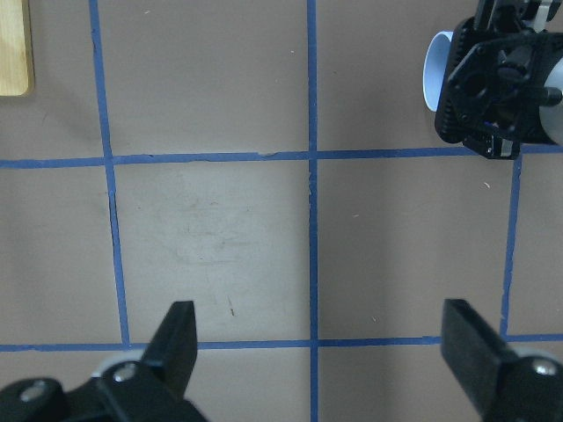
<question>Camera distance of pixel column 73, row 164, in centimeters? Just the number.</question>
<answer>47.8</answer>
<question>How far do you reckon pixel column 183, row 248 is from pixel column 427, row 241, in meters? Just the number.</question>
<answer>0.294</answer>
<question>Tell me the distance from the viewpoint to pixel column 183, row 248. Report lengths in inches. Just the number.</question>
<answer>19.5</answer>
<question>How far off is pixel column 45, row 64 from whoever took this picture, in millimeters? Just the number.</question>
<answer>458</answer>
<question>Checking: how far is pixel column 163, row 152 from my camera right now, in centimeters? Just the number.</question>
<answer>47.6</answer>
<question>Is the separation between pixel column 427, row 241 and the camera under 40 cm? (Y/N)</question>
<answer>N</answer>
